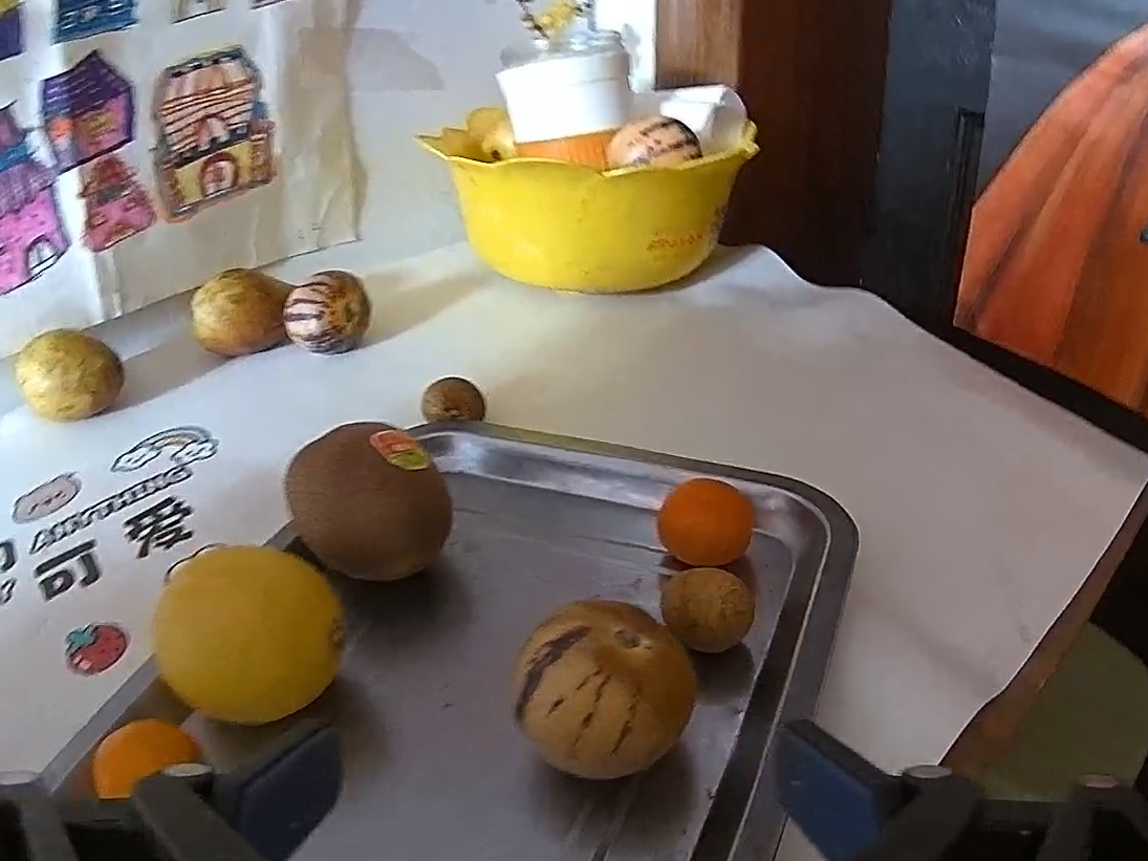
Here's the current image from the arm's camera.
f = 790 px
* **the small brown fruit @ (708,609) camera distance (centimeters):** 23.2
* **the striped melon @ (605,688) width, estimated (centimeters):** 4.6
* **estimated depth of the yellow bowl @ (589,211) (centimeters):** 41.3
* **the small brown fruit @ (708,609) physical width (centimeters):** 2.9
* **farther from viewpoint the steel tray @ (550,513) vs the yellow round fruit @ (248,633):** steel tray
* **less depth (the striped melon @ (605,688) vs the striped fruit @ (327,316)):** striped melon
